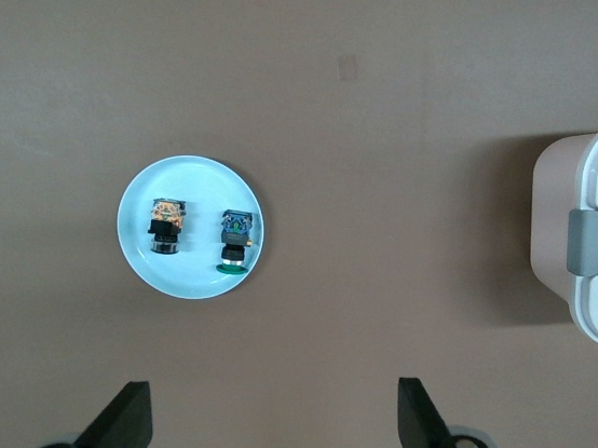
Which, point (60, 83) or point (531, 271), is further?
point (531, 271)

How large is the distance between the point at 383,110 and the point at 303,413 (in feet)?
1.403

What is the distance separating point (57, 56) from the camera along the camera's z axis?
0.506 metres

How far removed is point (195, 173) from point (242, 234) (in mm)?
98

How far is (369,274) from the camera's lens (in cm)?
55.2

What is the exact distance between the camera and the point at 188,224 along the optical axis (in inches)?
21.22

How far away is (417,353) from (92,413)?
18.43 inches

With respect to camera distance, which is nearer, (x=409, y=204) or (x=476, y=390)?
(x=409, y=204)

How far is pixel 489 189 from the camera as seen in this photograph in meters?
0.530

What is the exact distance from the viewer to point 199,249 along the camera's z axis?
54.5cm

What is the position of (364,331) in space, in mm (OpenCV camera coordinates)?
(89, 147, 566)

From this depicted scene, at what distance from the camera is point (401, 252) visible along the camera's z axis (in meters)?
0.546

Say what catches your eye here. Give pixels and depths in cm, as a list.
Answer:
- orange switch [165, 225]: 51.1 cm
- green-capped blue switch [236, 241]: 51.4 cm
- light blue plate [193, 282]: 55.2 cm

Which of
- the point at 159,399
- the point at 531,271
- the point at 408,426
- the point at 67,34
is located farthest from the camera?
the point at 159,399

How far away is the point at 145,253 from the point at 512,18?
0.537 m

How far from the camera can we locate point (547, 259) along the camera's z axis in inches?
18.94

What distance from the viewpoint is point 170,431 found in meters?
0.597

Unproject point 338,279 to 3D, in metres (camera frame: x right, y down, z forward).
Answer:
(0.052, 0.073, 0.553)
